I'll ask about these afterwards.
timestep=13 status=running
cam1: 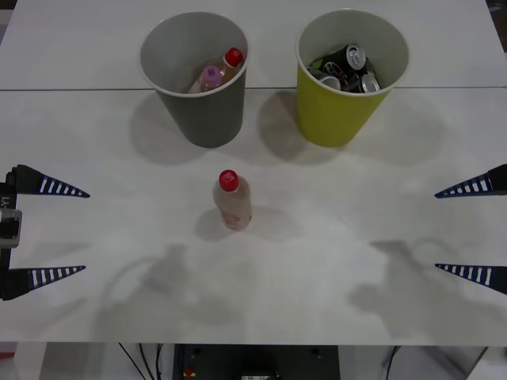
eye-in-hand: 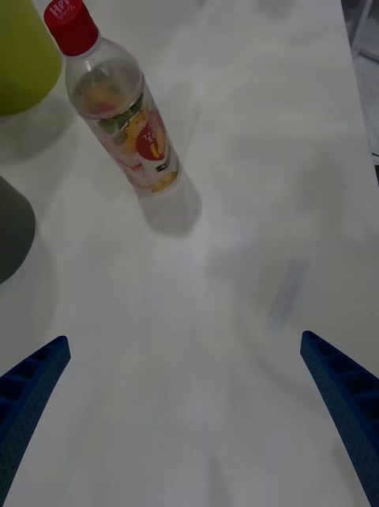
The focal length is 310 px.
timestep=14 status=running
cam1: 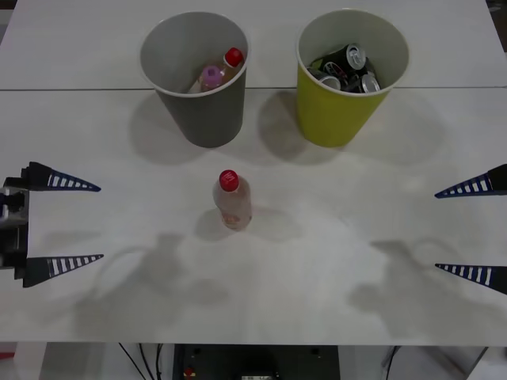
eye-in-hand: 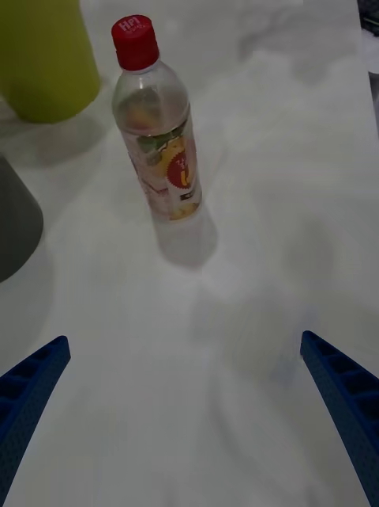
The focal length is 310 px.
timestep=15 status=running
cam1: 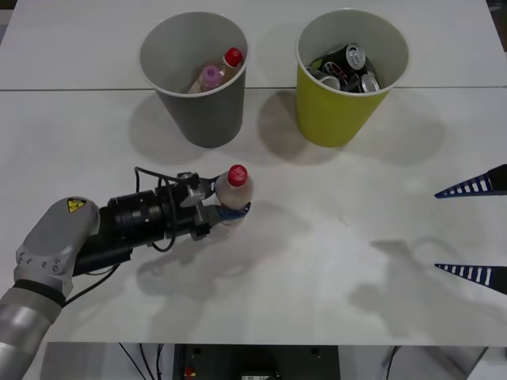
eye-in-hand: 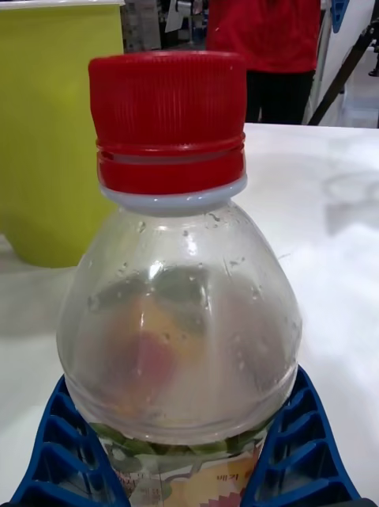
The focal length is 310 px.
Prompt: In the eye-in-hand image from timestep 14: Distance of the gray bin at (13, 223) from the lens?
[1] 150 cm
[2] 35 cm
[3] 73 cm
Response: [2]

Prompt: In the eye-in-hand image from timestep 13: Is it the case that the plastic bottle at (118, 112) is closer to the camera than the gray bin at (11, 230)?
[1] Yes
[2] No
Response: [1]

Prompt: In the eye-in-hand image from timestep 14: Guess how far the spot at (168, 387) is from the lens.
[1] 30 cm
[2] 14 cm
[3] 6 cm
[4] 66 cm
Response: [1]

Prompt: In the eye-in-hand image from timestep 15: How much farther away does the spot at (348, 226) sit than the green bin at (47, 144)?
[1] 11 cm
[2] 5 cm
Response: [1]

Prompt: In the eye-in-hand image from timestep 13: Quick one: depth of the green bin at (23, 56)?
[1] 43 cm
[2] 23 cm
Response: [1]

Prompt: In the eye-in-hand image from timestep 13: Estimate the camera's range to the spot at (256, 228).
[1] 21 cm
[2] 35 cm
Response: [2]

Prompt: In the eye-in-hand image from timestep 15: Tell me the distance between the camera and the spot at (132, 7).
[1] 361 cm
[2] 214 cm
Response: [1]

